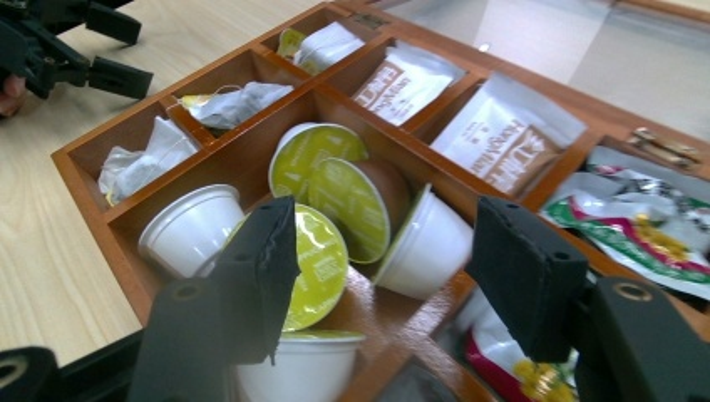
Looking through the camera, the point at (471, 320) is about 13.4 cm away.
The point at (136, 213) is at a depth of 16.6 cm.
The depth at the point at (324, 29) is 23.9 cm.
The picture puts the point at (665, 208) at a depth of 14.1 cm.
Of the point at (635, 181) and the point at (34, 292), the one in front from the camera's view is the point at (635, 181).
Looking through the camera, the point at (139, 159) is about 20.3 cm away.
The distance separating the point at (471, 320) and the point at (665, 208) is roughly 8.9 cm.
